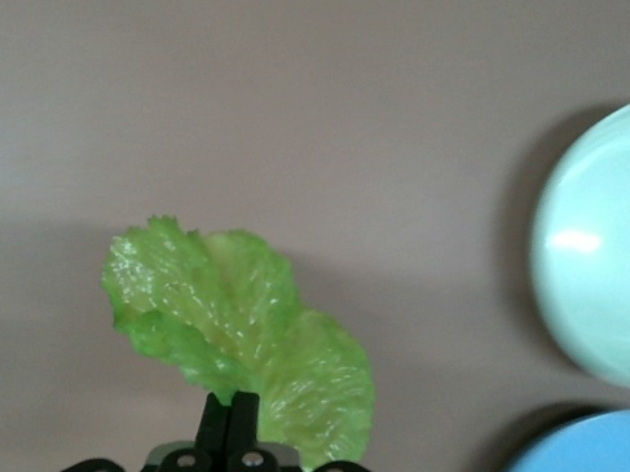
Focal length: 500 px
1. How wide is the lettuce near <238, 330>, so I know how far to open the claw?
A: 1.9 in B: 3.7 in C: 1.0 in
A
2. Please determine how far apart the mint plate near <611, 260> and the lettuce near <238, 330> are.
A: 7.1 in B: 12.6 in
B
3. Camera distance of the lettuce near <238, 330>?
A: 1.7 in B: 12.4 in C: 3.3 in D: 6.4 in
D
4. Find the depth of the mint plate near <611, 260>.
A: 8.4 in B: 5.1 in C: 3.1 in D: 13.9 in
D
